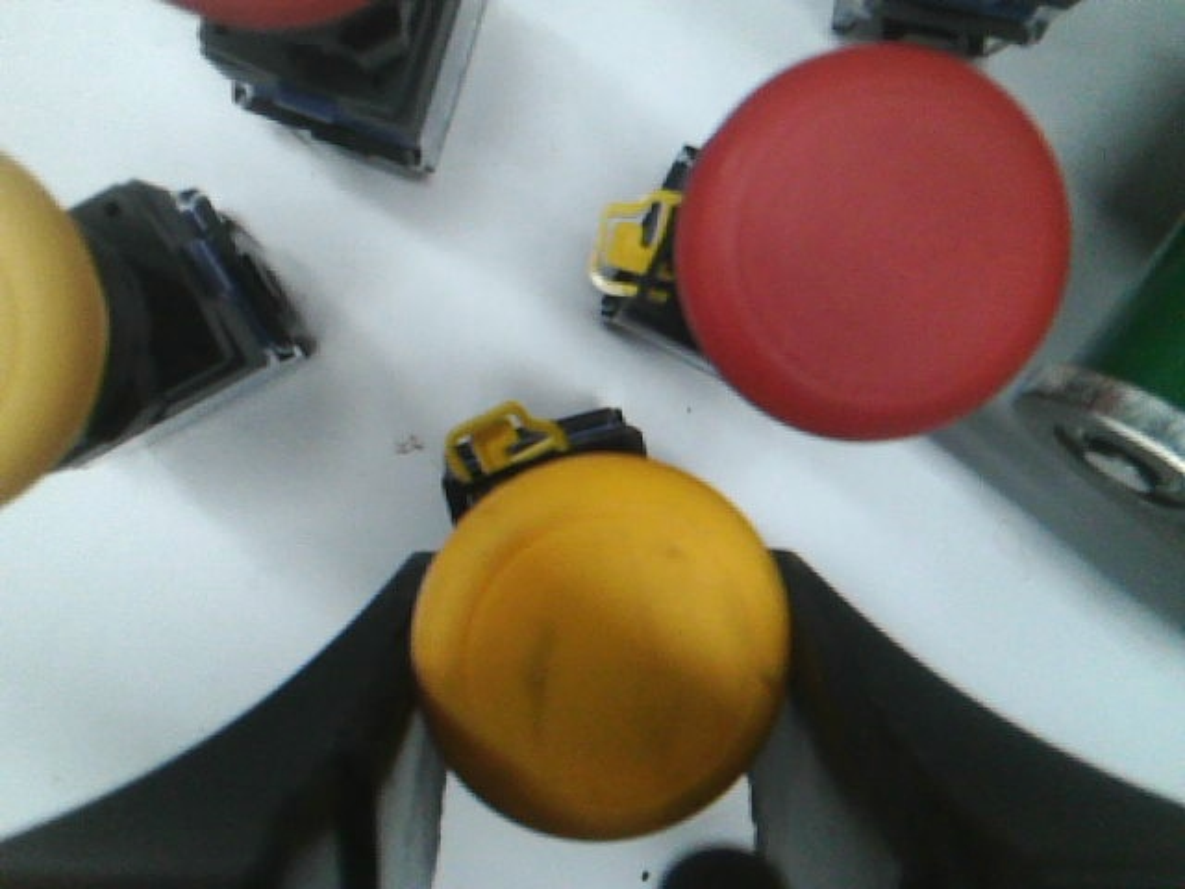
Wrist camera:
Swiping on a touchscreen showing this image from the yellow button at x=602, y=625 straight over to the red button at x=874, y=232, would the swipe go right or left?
Right.
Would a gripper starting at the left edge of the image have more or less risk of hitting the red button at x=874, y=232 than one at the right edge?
Less.
